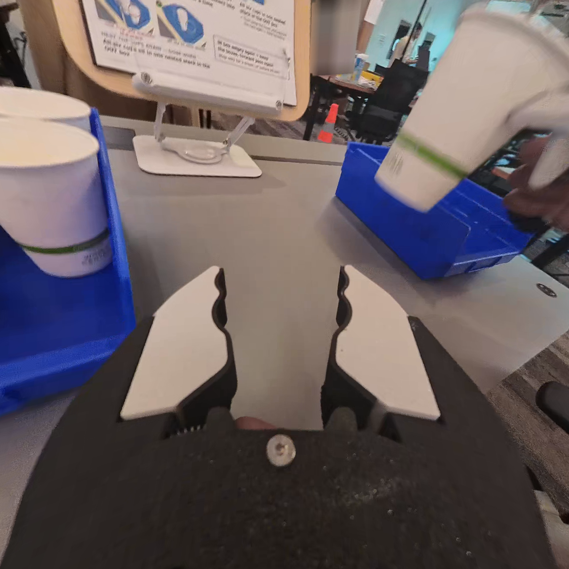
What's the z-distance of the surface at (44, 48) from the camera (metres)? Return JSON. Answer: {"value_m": 0.853}
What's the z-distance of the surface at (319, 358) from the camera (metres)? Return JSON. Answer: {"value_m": 0.235}
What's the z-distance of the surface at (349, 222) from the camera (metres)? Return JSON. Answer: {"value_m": 0.451}
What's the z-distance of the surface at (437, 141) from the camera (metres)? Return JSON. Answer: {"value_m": 0.183}
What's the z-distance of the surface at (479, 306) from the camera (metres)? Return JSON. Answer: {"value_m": 0.360}
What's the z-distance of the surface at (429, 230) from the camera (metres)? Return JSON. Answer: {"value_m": 0.339}
